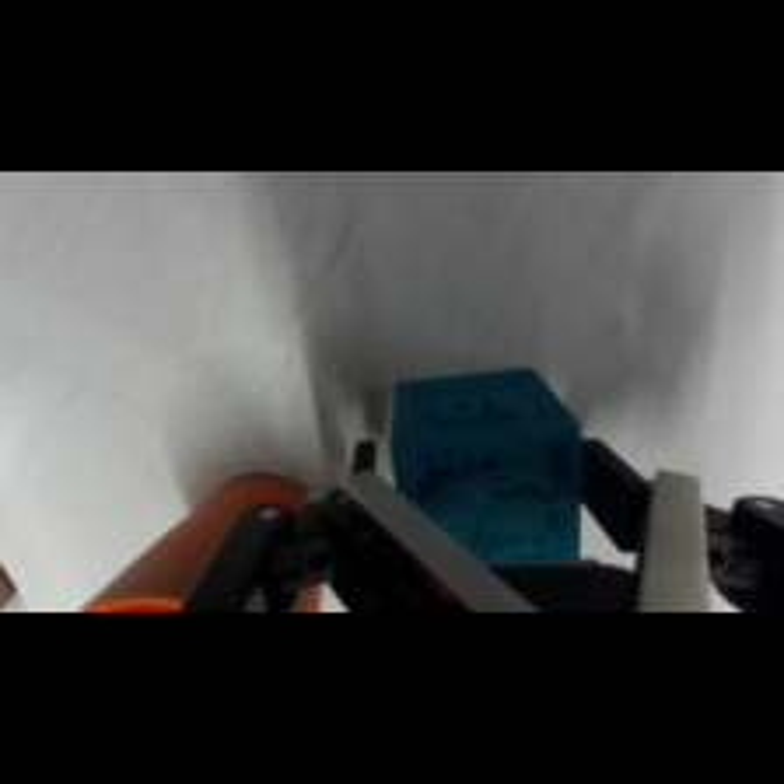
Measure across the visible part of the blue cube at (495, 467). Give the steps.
Physical span ~ 5.3 cm
Opposite edges: (397, 467), (579, 467)
Span in pixels = 579 - 397 = 182 px
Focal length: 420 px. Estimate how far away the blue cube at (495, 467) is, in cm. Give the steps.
Depth = focal length * physical span / span in pixels = 420 * 5.3 / 182 = 12.2 cm
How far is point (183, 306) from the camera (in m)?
0.160
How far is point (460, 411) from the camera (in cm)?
13.7
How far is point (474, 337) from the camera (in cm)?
15.9
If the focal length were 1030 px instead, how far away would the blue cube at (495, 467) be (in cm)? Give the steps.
Depth = focal length * physical span / span in pixels = 1030 * 5.3 / 182 = 30.0 cm
